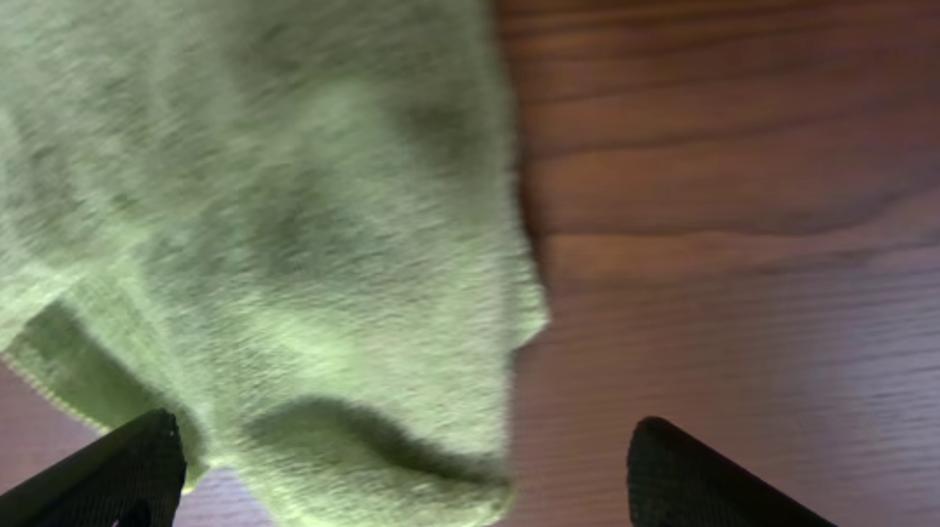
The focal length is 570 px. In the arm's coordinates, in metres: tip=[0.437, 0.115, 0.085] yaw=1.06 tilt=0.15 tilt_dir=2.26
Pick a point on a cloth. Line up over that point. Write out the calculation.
Cloth: at (225, 80)
Going straight down, the gripper lands at: (392, 363)
Error right in the picture ≈ -0.031 m
Error up in the picture ≈ 0.060 m
Picture right, in the arm's axes = (cos(yaw), sin(yaw)) = (cos(1.06), sin(1.06)) = (0.489, 0.872)
Picture up, in the arm's axes = (-sin(yaw), cos(yaw)) = (-0.872, 0.489)
Move = error right × picture right + error up × picture up = -0.031 × (0.489, 0.872) + 0.060 × (-0.872, 0.489) = (-0.067, 0.002) m
Goal = tip + move = (0.437, 0.115) + (-0.067, 0.002) = (0.370, 0.117) m
Length of the move = √((-0.067)² + 0.002²) = 0.067 m
Already lined up (within 0.02 m)? 0.067 ≥ 0.02, so no
